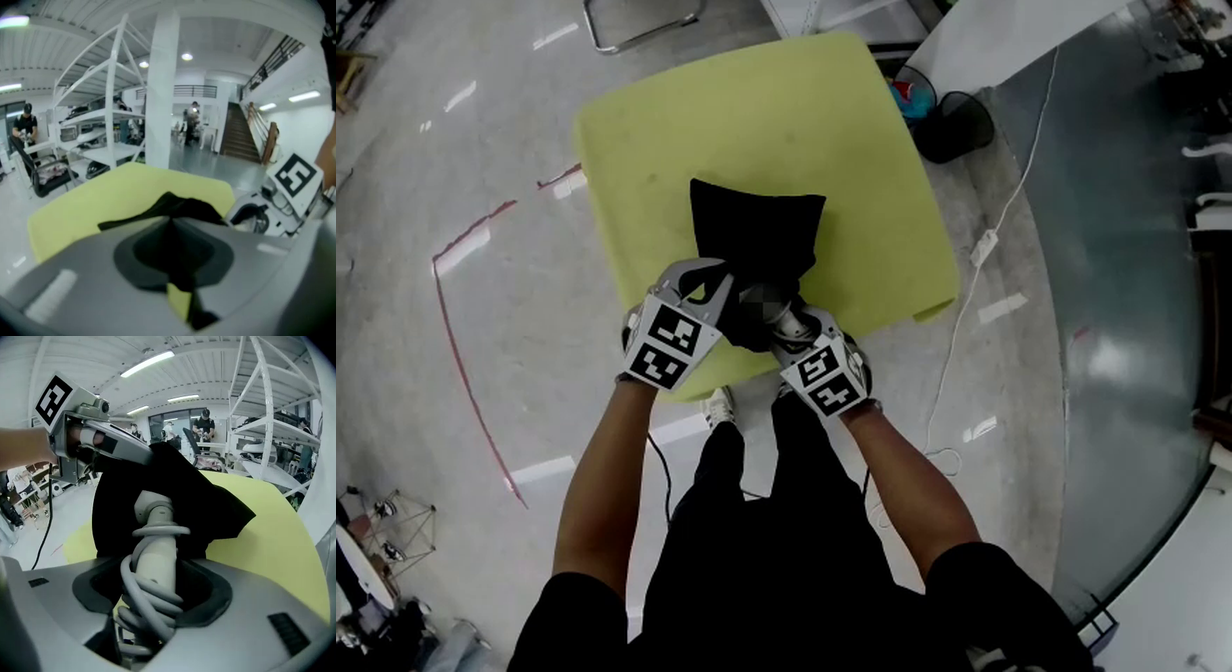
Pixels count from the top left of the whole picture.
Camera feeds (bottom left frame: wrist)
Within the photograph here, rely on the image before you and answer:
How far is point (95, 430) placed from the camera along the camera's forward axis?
0.081 meters

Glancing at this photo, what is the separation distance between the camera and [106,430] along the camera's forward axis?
0.084 metres

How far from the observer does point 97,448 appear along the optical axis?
9.4cm

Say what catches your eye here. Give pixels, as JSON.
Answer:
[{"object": "hair dryer", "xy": [154, 515]}, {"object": "bag", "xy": [204, 497]}, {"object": "looped cord", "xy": [151, 598]}]

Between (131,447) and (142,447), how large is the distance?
0.013m

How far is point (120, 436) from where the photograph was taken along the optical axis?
3.75 inches

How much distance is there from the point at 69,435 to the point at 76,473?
6.1 centimetres

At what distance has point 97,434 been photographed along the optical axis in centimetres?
8.4

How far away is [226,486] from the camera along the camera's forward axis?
1.256ft

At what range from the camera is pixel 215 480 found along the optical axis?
1.415 ft

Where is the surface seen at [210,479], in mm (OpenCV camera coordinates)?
(196, -112, 443)

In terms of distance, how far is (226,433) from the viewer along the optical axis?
397.2cm

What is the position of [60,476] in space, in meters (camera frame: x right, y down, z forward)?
(-0.171, -0.046, 0.102)
